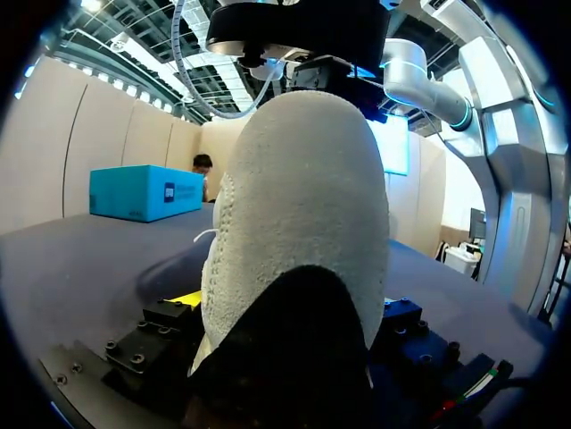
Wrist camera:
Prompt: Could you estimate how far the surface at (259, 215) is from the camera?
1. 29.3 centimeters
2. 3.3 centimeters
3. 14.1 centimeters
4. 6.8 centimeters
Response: 4.

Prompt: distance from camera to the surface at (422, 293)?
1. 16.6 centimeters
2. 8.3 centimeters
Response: 1.

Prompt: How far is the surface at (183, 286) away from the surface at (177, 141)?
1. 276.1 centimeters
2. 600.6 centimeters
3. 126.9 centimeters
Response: 1.

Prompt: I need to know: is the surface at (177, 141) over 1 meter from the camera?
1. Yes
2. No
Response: 1.

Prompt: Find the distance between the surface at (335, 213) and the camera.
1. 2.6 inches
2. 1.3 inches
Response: 1.

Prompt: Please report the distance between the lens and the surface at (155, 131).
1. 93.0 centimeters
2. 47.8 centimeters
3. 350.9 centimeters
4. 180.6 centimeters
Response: 4.

